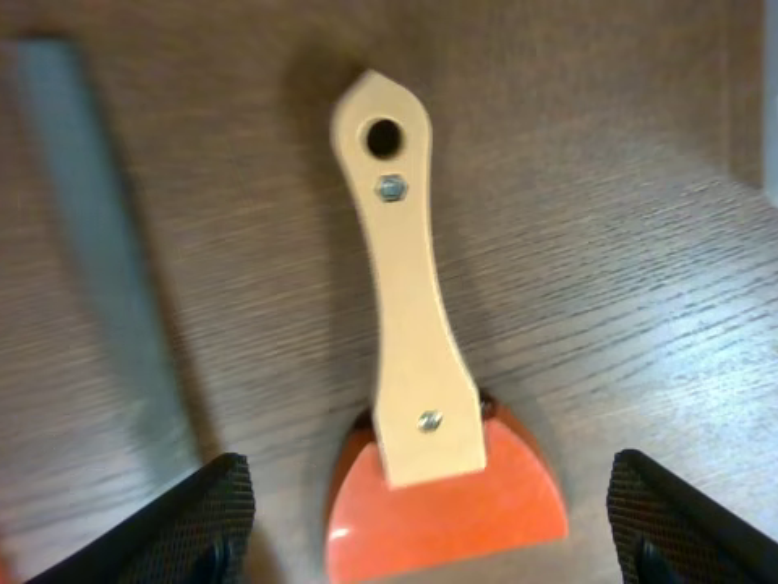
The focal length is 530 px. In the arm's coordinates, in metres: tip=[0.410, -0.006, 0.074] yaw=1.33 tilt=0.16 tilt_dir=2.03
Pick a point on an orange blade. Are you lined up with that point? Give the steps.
Orange blade: pixel (477, 513)
Going straight down, the gripper lands at: (404, 328)
Gap right in the picture ≈ 0.027 m
Gap up in the picture ≈ -0.079 m
Picture right, in the arm's axes = (cos(yaw), sin(yaw)) = (cos(1.33), sin(1.33)) = (0.238, 0.971)
Picture up, in the arm's axes = (-sin(yaw), cos(yaw)) = (-0.971, 0.238)
Move = gap right * picture right + gap up * picture up = 0.027 * (0.238, 0.971) + (-0.079) * (-0.971, 0.238) = (0.083, 0.007) m
Target = tip + move = (0.410, -0.006) + (0.083, 0.007) = (0.493, 0.001) m
Distance to move = sqrt(0.083^2 + 0.007^2) = 0.083 m
Lined up (within 0.02 m)? 0.083 >= 0.02, so no
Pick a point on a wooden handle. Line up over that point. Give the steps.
Wooden handle: pixel (427, 396)
Going straight down, the gripper lands at: (404, 328)
Gap right in the picture ≈ 0.007 m
Gap up in the picture ≈ -0.023 m
Picture right, in the arm's axes = (cos(yaw), sin(yaw)) = (cos(1.33), sin(1.33)) = (0.238, 0.971)
Picture up, in the arm's axes = (-sin(yaw), cos(yaw)) = (-0.971, 0.238)
Move = gap right * picture right + gap up * picture up = 0.007 * (0.238, 0.971) + (-0.023) * (-0.971, 0.238) = (0.024, 0.001) m
Target = tip + move = (0.410, -0.006) + (0.024, 0.001) = (0.434, -0.005) m
Distance to move = sqrt(0.024^2 + 0.001^2) = 0.024 m
Already lined up (within 0.02 m)? 0.024 >= 0.02, so no
